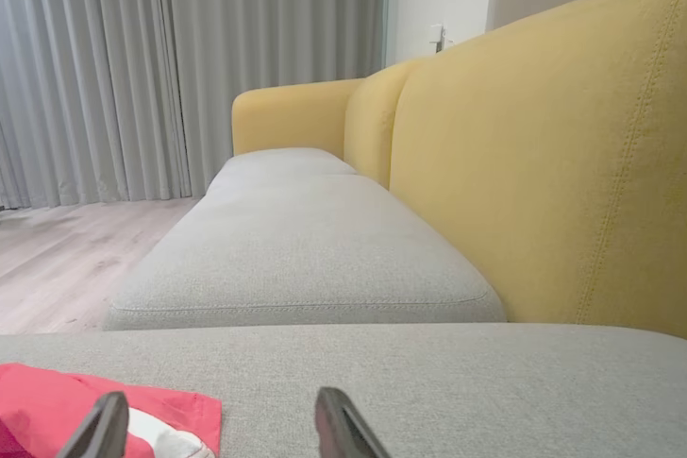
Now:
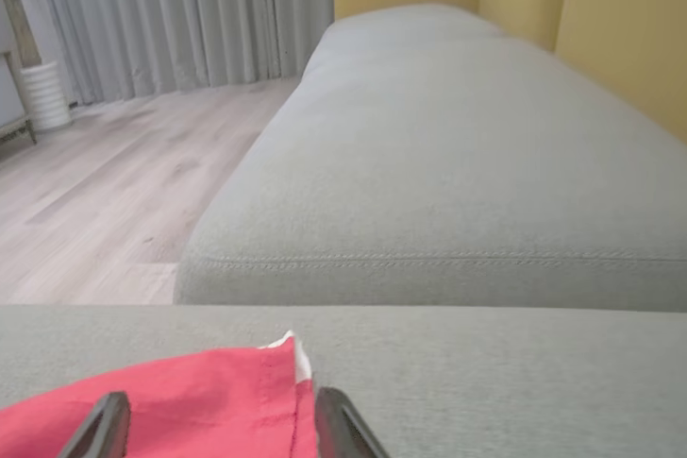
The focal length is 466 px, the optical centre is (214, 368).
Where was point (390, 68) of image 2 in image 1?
[265, 191]
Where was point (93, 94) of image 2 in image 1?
[20, 201]
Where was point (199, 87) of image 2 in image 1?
[120, 200]
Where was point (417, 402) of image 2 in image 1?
[238, 354]
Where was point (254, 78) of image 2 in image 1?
[168, 197]
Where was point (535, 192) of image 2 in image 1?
[340, 266]
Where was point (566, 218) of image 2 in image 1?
[357, 281]
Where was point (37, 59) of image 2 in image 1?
out of view
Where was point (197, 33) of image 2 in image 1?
[119, 157]
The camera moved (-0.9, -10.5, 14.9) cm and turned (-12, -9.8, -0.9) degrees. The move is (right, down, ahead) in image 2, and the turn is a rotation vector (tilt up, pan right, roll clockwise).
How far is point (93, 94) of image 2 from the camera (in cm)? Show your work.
Same point in image 1: (20, 201)
Lens distortion: small
With the camera's turn undone = (20, 201) rotated by (12, 9.8, 0.9) degrees = (97, 91)
Parallax in x = 97 − 93 = 4 px, too small to triangulate
Depth ≈ 355.5 cm
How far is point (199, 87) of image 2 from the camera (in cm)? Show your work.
Same point in image 1: (120, 200)
Lens distortion: small
With the camera's turn undone = (120, 200) rotated by (12, 9.8, 0.9) degrees = (199, 83)
Parallax in y = 83 − 87 = -4 px, too small to triangulate
Depth ≈ 330.1 cm
